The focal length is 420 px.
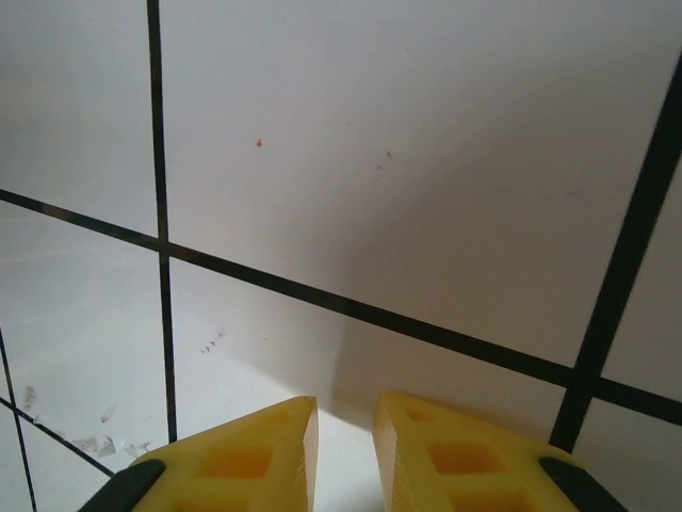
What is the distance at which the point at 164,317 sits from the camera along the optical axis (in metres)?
0.118

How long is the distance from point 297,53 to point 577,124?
50 mm

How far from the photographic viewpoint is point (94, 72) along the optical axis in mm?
106

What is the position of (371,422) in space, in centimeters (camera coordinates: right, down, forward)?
(0.7, 3.6, 9.4)

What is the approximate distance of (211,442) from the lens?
6.9cm

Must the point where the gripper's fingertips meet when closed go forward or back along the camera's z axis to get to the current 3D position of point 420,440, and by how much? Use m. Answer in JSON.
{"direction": "back", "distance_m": 0.025}

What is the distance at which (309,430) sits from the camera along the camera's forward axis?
0.263 ft

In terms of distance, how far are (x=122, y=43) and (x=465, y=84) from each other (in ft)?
0.268

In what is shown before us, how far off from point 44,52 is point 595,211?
0.451 feet

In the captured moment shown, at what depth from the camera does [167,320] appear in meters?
0.118

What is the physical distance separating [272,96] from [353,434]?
76mm

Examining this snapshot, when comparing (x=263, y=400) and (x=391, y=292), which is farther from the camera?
(x=263, y=400)

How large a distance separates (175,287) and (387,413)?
2.59 inches

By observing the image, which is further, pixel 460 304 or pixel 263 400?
pixel 263 400

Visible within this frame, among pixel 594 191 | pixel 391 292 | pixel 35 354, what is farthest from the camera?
pixel 35 354

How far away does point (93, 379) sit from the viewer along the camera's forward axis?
14.6 cm

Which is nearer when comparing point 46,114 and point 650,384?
point 650,384

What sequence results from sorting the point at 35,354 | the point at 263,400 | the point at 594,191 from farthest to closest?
1. the point at 35,354
2. the point at 263,400
3. the point at 594,191

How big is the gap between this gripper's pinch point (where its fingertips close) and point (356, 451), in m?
0.012

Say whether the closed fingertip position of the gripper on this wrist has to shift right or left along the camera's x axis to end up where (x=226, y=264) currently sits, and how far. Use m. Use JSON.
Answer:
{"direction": "left", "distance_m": 0.030}

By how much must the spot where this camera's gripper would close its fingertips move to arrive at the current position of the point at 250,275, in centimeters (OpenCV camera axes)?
(-2.3, -3.1, 0.6)

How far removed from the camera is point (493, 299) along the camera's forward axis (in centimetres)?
7.4

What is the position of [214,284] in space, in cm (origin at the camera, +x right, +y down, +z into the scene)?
(-3.2, 0.6, 10.5)

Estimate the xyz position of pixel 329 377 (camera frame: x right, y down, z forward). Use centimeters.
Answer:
(-0.2, 2.6, 9.6)

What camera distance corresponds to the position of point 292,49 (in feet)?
0.259

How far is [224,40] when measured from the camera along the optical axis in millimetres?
85

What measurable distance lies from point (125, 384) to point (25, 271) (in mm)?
57
